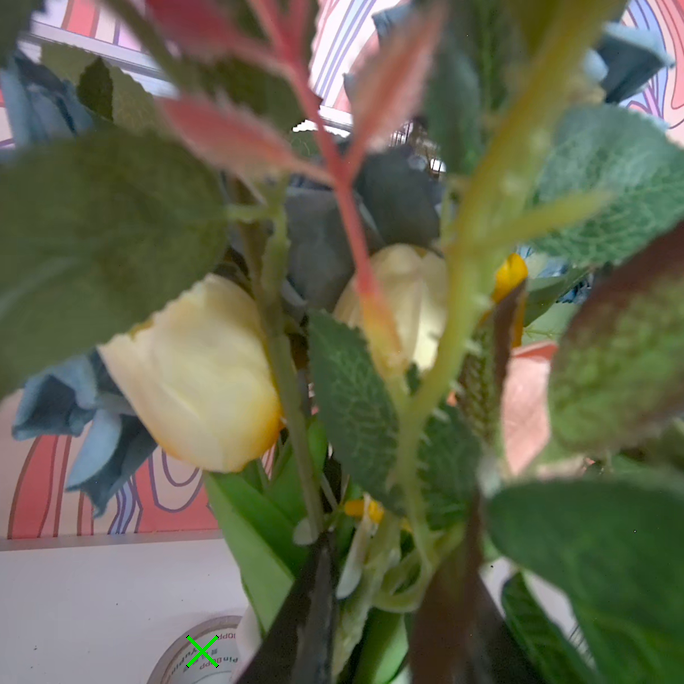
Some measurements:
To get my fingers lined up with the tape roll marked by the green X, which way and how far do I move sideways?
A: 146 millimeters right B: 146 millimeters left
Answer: B
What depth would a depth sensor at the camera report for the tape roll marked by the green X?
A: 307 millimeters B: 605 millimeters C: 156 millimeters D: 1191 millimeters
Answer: A
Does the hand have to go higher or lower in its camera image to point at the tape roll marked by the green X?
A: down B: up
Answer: A
